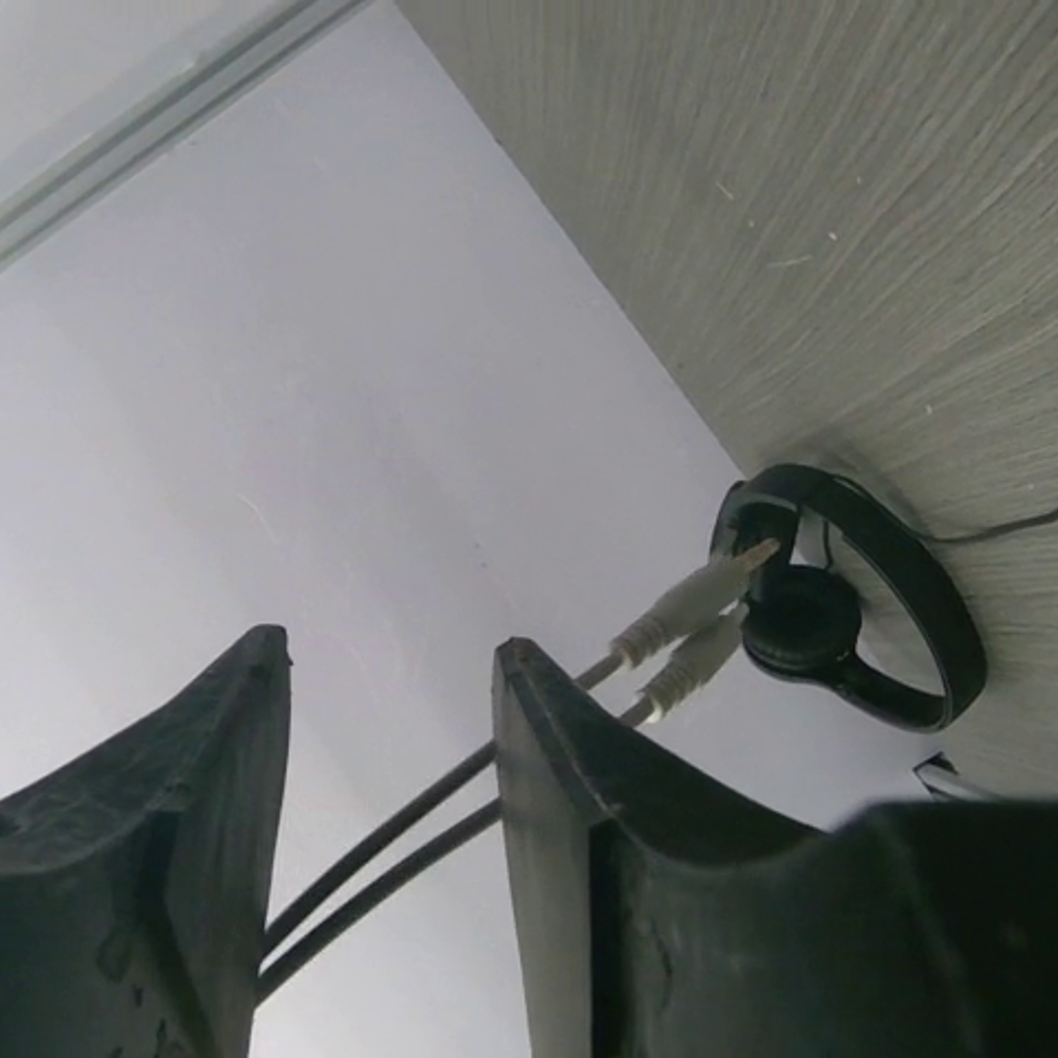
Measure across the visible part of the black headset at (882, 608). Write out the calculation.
Actual size: about 14.4 cm
Edges: (713, 538), (982, 649)
Size in the image = sqrt((982 - 713)^2 + (649 - 538)^2) = 291 px
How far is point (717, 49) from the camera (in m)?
0.327
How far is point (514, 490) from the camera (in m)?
0.716
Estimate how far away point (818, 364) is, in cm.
40.9
